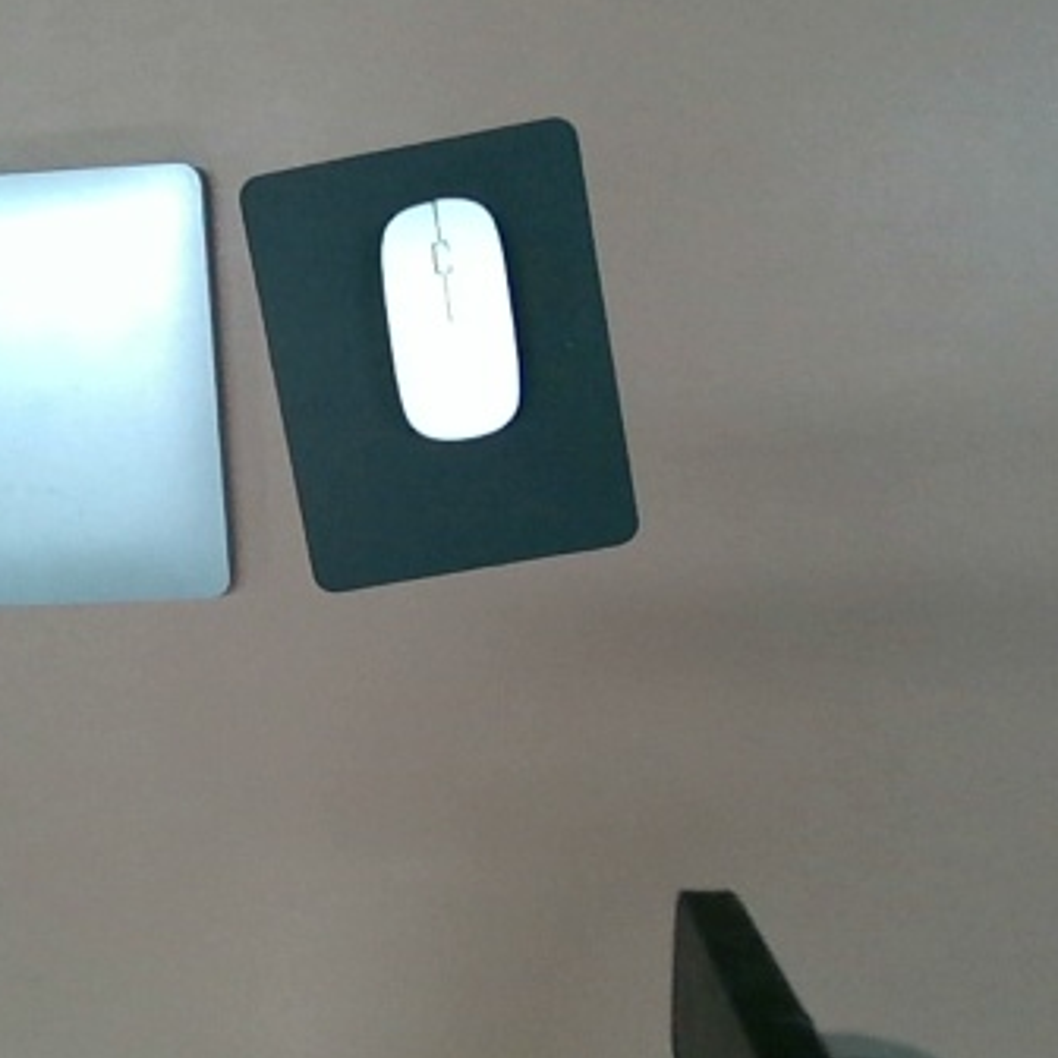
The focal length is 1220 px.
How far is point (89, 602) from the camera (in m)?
0.621
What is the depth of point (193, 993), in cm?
65.3
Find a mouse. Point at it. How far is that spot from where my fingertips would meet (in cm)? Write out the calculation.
Where the fingertips would meet: pixel (314, 953), depth ~ 16.4 cm
Mouse: pixel (455, 351), depth ~ 57.6 cm
Ahead = object depth - fingertip depth = 57.6 - 16.4 = 41.2 cm
Right of the fingertips ~ 4.0 cm
Down from the fingertips ~ -12.9 cm
Distance = sqrt(ahead**2 + right**2 + down**2) = sqrt(41.2**2 + 4.0**2 + (-12.9)**2) = 43.4 cm
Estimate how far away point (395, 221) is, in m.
0.570
